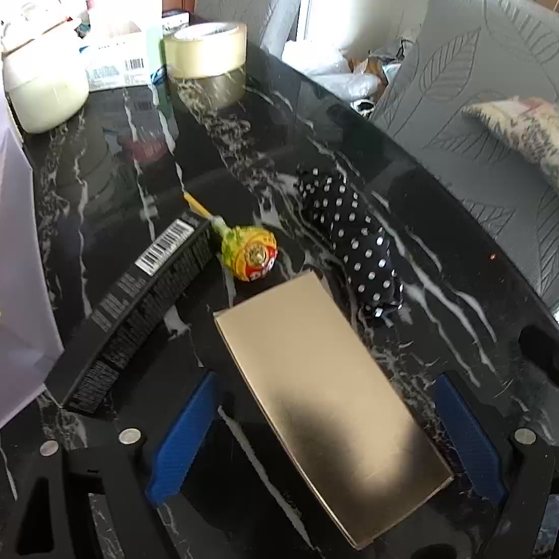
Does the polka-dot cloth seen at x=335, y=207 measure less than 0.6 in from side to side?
No
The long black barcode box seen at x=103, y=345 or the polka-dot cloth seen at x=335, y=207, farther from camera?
The polka-dot cloth
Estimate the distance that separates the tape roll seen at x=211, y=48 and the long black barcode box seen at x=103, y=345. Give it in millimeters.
Approx. 323 mm
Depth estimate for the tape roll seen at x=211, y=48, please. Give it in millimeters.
Approx. 254 mm
